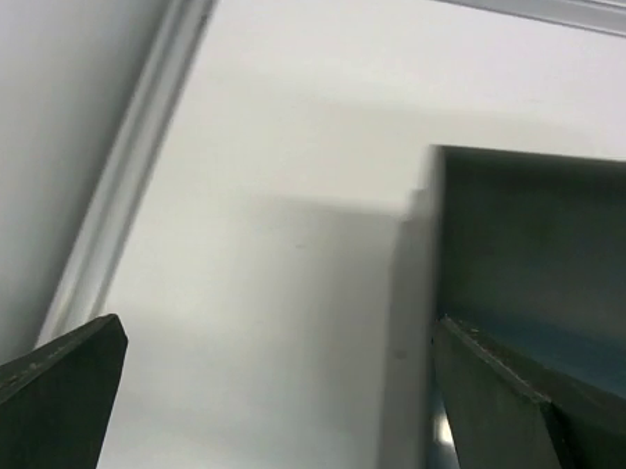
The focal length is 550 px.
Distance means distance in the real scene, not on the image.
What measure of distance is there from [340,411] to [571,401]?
1.051ft

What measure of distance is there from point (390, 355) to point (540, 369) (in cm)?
30.5

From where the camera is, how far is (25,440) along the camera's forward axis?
9.4 centimetres

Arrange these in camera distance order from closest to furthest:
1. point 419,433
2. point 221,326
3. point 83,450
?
point 83,450 → point 419,433 → point 221,326

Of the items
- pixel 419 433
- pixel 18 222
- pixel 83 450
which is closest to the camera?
pixel 83 450

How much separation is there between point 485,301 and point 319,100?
0.285 meters

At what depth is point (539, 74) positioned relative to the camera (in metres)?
0.463

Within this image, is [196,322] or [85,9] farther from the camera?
[85,9]

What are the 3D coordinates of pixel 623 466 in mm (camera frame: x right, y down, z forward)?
(36, 27, 62)

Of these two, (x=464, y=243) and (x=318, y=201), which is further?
(x=318, y=201)

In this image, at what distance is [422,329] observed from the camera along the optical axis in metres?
0.228

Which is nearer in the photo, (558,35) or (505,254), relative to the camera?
(505,254)

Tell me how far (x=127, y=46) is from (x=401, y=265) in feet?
1.149

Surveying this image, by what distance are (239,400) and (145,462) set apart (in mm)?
81

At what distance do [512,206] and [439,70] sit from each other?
26.5cm

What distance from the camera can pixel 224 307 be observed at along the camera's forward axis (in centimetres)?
41.3

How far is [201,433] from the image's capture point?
386mm

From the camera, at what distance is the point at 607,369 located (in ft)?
0.701

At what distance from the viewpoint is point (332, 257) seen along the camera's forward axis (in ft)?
1.384

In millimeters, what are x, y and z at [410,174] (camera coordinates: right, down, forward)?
(78, -48, 440)

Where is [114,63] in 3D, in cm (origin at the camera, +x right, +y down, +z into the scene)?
(-19.2, -16.6, 52.8)

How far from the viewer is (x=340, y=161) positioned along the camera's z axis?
0.446m

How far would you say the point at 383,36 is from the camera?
1.573ft
